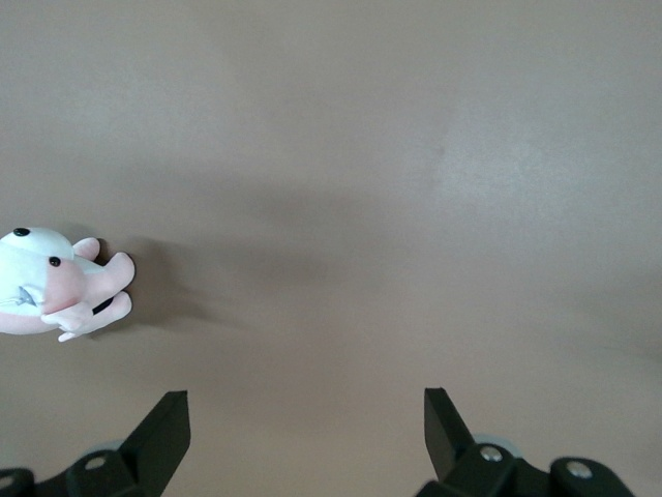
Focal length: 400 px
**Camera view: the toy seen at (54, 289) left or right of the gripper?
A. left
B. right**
A

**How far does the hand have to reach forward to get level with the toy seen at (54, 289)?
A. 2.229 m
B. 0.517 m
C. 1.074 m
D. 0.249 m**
D

